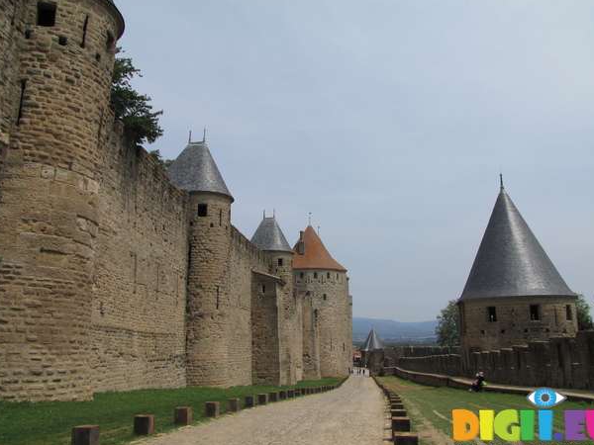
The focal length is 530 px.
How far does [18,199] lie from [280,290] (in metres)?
20.5

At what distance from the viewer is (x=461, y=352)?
32808mm

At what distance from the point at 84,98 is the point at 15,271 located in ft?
14.0

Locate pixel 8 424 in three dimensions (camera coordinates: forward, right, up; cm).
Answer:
(794, -428, -300)

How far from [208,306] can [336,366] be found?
29.8 metres

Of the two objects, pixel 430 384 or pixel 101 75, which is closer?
pixel 101 75

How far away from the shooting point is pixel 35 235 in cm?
1087

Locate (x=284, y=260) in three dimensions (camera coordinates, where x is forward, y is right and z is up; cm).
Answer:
(3546, -82, -254)

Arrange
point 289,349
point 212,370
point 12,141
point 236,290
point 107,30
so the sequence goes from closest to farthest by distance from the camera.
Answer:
point 12,141
point 107,30
point 212,370
point 236,290
point 289,349

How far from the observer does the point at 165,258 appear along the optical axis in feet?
62.6

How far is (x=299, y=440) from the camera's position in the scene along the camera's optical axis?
794 cm

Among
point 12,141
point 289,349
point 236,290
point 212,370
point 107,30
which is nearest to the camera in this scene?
point 12,141

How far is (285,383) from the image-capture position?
94.9 feet

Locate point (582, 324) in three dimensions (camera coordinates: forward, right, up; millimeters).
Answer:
(54159, 29322, -10525)

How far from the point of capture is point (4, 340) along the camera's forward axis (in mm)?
10070

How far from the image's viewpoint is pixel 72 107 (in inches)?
472

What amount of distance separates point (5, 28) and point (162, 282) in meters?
9.77

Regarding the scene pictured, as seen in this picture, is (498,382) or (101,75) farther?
(498,382)

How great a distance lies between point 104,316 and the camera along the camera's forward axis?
46.6ft

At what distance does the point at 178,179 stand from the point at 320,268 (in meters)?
28.9

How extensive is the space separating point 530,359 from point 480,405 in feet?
26.4

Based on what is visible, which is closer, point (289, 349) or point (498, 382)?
point (498, 382)

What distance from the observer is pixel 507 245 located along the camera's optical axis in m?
32.5
